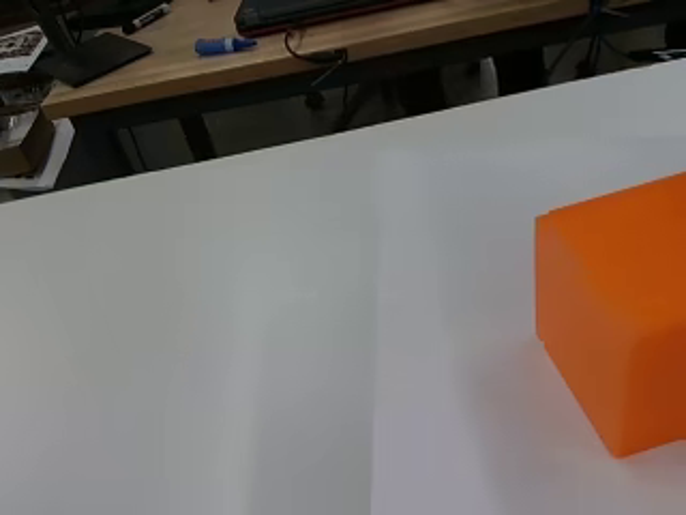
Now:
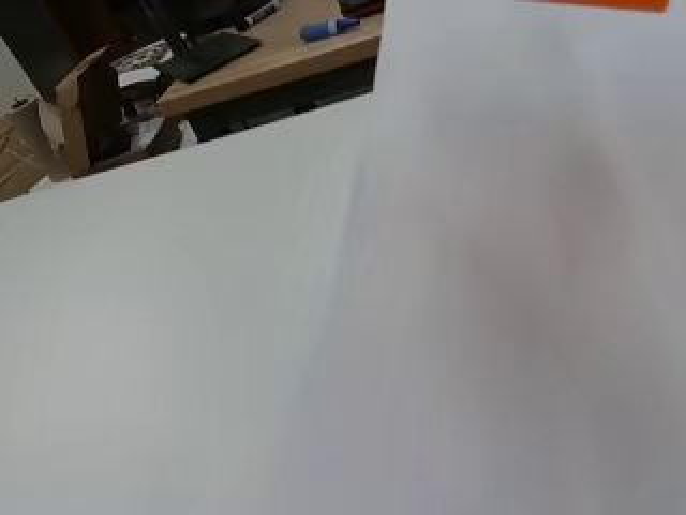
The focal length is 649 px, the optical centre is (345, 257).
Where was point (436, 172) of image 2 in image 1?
[358, 233]
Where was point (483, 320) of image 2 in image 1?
[410, 378]
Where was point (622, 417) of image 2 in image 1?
[523, 463]
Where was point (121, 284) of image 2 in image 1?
[54, 328]
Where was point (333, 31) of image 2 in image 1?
[229, 48]
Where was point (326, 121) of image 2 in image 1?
[249, 168]
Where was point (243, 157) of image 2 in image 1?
[167, 198]
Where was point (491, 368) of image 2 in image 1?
[420, 421]
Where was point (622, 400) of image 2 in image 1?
[522, 449]
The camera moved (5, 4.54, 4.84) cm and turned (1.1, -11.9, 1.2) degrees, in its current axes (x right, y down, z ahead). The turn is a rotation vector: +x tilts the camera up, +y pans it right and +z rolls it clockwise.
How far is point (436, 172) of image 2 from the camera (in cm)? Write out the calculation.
In image 1: (358, 233)
Lens distortion: small
Without the rotation = (358, 233) rotated by (-1.1, 11.9, -1.2) degrees = (495, 243)
Shift in y = 243 - 172 = 71 px
Pixels from centre = 243 - 257 = -14 px
Depth = (focal length * move down - pixels from centre * move ahead) / shift = (649 * 4.54 - (-14) * 4.84) / 71 = (2946.46 - (-67.76)) / 71 = 3014.22 / 71 = 42.5 cm
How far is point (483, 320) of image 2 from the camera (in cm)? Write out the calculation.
In image 1: (410, 378)
Lens distortion: small
Without the rotation = (410, 378) rotated by (-1.1, 11.9, -1.2) degrees = (554, 394)
Shift in y = 394 - 320 = 74 px
Pixels from centre = 394 - 257 = 137 px
Depth = (focal length * move down - pixels from centre * move ahead) / shift = (649 * 4.54 - 137 * 4.84) / 74 = (2946.46 - 663.08) / 74 = 2283.38 / 74 = 30.9 cm
